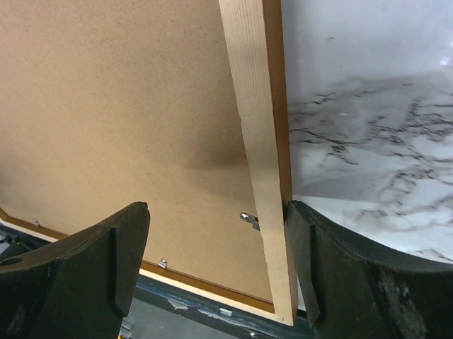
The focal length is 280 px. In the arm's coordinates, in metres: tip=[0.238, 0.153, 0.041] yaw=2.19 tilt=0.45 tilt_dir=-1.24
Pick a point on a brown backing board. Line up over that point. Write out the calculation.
Brown backing board: pixel (118, 109)
Spot straight below the gripper: (234, 180)
Gap right in the picture ≈ -0.075 m
Gap up in the picture ≈ 0.031 m
Picture right, in the arm's axes = (cos(yaw), sin(yaw)) = (cos(2.19), sin(2.19)) = (-0.580, 0.814)
Picture up, in the arm's axes = (-sin(yaw), cos(yaw)) = (-0.814, -0.580)
Move = gap right · picture right + gap up · picture up = -0.075 · (-0.580, 0.814) + 0.031 · (-0.814, -0.580) = (0.018, -0.079) m
Goal = tip + move = (0.238, 0.153) + (0.018, -0.079) = (0.256, 0.074) m
Length of the move = √(0.018² + (-0.079)²) = 0.081 m
Lined up before the move (within 0.02 m)? 0.081 ≥ 0.02, so no
